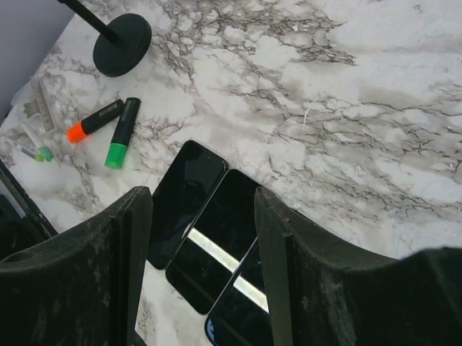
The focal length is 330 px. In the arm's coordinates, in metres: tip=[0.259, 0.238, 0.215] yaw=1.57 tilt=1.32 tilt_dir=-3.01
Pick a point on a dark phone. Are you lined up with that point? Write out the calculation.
Dark phone: pixel (238, 322)
Where the gripper would land if lowered straight down: (301, 247)
Gap right in the image ≈ -0.065 m
Gap up in the image ≈ -0.065 m
Image right, in the arm's axes = (cos(yaw), sin(yaw)) = (cos(1.57), sin(1.57)) = (0.001, 1.000)
Image up, in the arm's axes = (-sin(yaw), cos(yaw)) = (-1.000, 0.001)
Move = gap right × image right + gap up × image up = -0.065 × (0.001, 1.000) + (-0.065) × (-1.000, 0.001) = (0.065, -0.065) m
New position = tip + move = (0.259, 0.238) + (0.065, -0.065) = (0.324, 0.173) m
Length of the move = √(0.065² + (-0.065)²) = 0.092 m
Lined up (within 0.02 m)? 0.092 ≥ 0.02, so no
